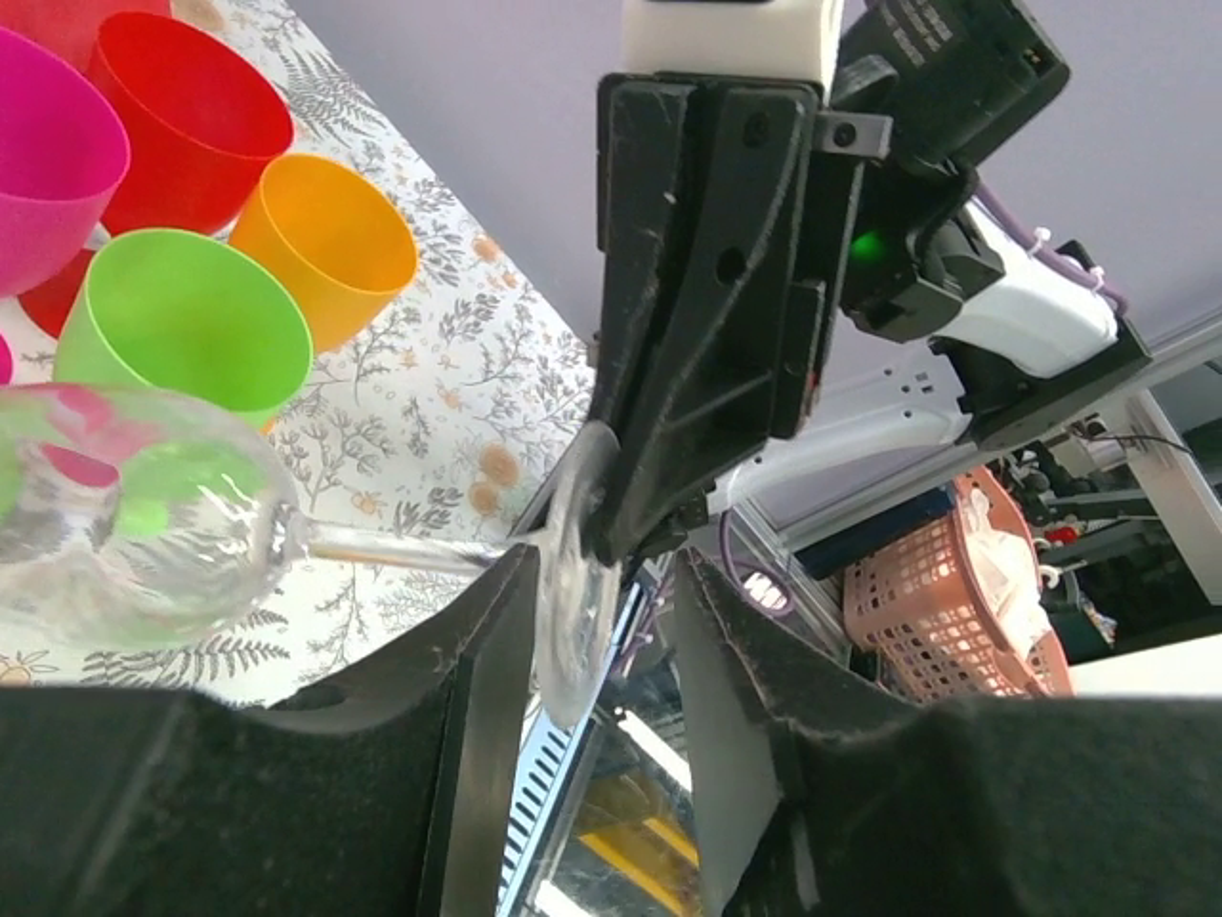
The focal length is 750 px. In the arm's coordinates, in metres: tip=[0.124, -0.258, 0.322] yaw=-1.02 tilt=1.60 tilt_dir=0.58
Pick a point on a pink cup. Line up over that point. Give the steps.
Pink cup: at (65, 153)
Where the gripper would land: (96, 860)
Offset right in the image ≈ -0.148 m
Offset up in the image ≈ 0.213 m
Image right, in the arm's axes = (cos(yaw), sin(yaw)) = (cos(-1.02), sin(-1.02)) = (0.523, -0.852)
Image up, in the arm's axes = (-sin(yaw), cos(yaw)) = (0.852, 0.523)
Move = offset right × image right + offset up × image up = -0.148 × (0.523, -0.852) + 0.213 × (0.852, 0.523) = (0.104, 0.237) m
New position = tip + move = (0.124, -0.258) + (0.104, 0.237) = (0.228, -0.021) m
Length of the move = √(0.104² + 0.237²) = 0.259 m
Lined up before moving (within 0.02 m)? 0.259 ≥ 0.02, so no
